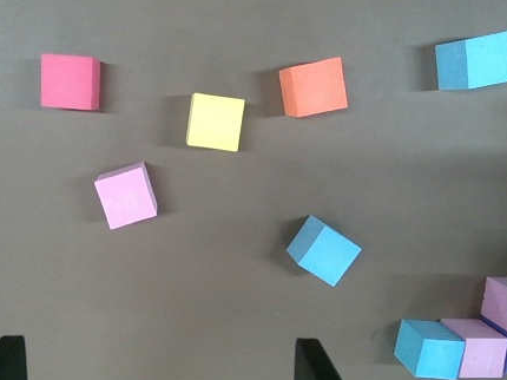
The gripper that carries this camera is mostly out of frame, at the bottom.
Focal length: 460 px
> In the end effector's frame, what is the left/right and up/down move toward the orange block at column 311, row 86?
Right: 15.6 centimeters, up: 15.3 centimeters
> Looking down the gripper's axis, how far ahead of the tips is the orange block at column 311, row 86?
39.3 centimeters
